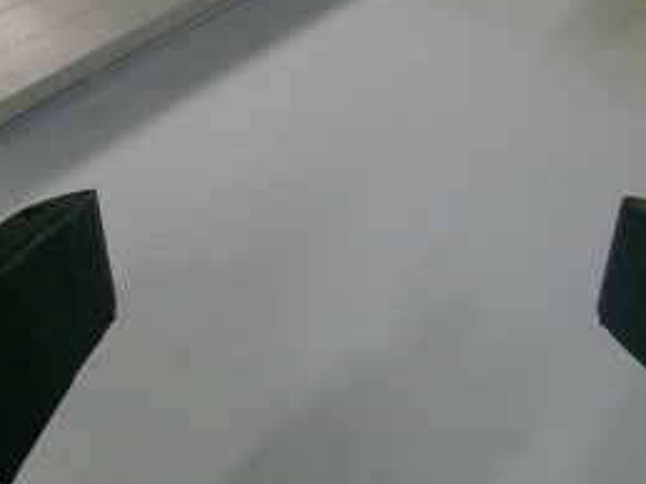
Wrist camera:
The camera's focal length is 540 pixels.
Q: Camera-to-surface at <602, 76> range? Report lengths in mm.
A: 230 mm
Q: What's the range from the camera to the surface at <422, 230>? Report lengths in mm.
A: 187 mm
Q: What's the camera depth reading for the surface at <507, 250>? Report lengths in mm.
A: 181 mm
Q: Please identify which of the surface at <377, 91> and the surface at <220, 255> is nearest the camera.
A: the surface at <220, 255>
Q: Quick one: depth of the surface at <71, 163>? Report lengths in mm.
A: 214 mm
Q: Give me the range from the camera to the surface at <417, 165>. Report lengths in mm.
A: 204 mm
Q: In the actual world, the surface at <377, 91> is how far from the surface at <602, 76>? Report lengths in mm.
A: 96 mm
